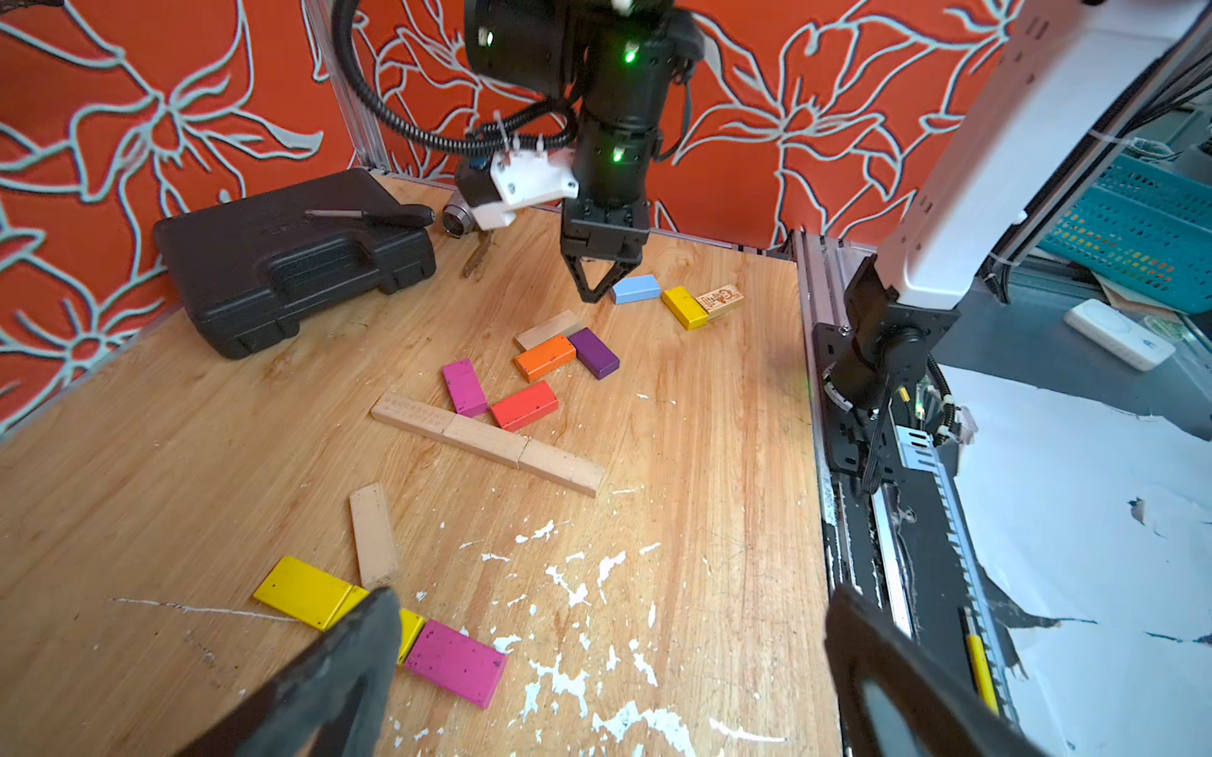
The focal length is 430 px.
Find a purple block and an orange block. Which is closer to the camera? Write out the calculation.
Purple block: at (452, 660), depth ≈ 28.4 cm
Orange block: at (553, 353), depth ≈ 46.7 cm
Compare the depths: 28.4 < 46.7
Answer: purple block
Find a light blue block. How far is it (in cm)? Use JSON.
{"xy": [637, 287], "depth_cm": 54.8}
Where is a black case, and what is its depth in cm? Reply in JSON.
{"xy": [262, 264], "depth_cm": 43.6}
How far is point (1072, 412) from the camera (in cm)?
49.3
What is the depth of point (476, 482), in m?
0.380
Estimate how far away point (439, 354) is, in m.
0.468
